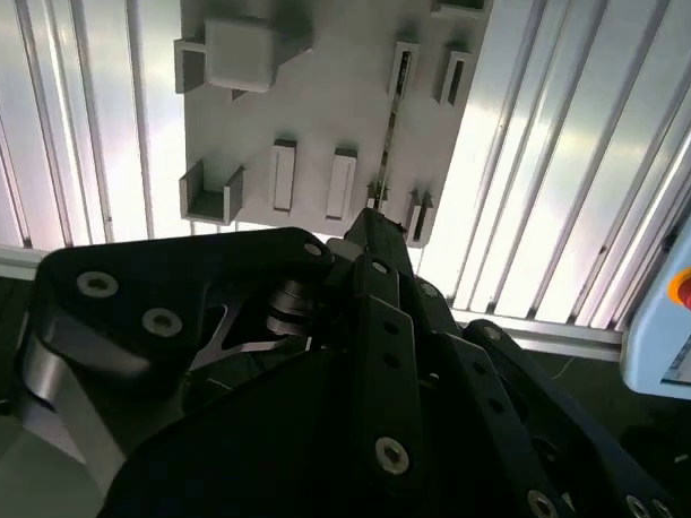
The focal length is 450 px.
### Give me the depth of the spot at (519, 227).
About 38.1 cm.

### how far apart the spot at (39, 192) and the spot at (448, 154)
About 34.8 cm.

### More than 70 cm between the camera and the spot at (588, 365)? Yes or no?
No.

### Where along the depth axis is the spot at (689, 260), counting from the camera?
About 34.8 cm.

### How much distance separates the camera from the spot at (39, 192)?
About 38.5 cm.

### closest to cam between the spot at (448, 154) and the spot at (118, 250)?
The spot at (118, 250).

